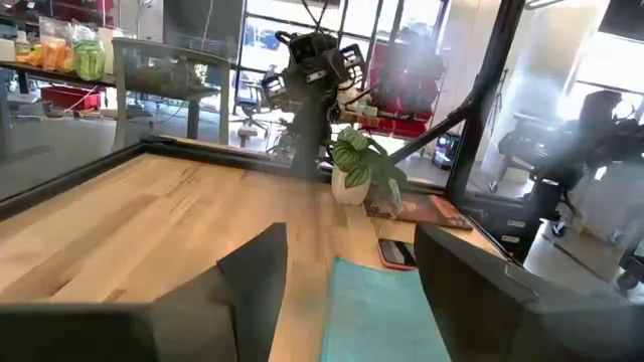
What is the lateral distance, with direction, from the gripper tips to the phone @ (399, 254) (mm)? Right by 96mm
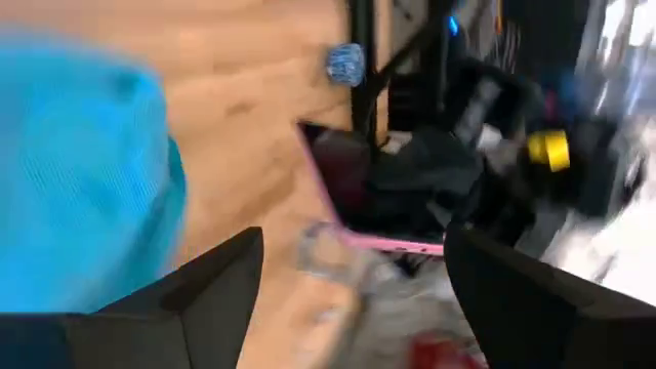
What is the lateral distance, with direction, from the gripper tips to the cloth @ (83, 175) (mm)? Left by 153mm
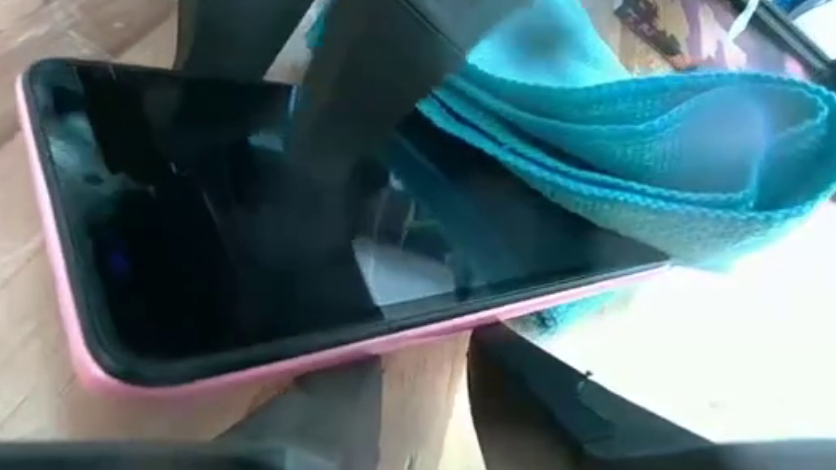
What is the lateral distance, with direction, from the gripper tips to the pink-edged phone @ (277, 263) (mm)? Left by 27mm
